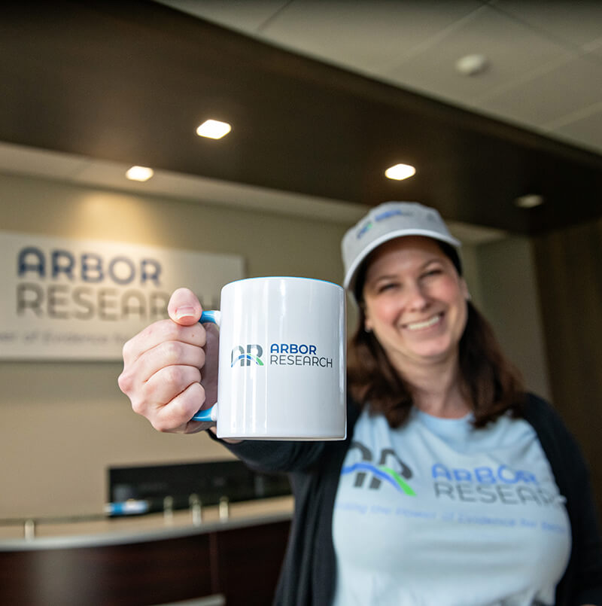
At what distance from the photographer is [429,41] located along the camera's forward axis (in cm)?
253

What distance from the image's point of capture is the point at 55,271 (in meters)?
4.12

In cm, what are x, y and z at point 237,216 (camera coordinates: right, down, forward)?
(-48, -65, 494)

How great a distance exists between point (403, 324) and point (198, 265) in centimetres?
349

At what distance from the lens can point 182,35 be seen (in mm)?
2213

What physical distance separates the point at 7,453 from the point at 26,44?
2.61 meters

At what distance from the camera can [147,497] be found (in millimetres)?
4023

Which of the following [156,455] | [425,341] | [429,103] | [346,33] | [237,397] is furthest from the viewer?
[156,455]

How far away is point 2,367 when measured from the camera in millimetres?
3922

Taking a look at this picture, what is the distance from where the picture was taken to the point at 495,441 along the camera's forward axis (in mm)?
1311

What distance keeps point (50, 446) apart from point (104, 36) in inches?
107

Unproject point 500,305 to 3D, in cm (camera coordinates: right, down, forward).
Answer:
(183, 2, 606)

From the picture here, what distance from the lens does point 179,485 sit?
4.18 m

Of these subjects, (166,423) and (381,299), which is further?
(381,299)

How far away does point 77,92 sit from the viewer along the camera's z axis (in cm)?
235

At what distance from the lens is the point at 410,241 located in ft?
4.43

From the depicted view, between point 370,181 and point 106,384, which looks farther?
point 106,384

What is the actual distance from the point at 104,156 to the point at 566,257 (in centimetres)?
386

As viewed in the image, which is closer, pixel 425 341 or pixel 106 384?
pixel 425 341

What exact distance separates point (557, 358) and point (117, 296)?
11.6 ft

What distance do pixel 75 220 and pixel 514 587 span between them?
375 cm

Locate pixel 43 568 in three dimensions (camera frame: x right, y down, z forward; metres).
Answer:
(-0.89, 0.91, 2.26)

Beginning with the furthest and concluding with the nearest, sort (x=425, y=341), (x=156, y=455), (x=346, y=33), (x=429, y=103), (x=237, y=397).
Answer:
(x=156, y=455)
(x=429, y=103)
(x=346, y=33)
(x=425, y=341)
(x=237, y=397)
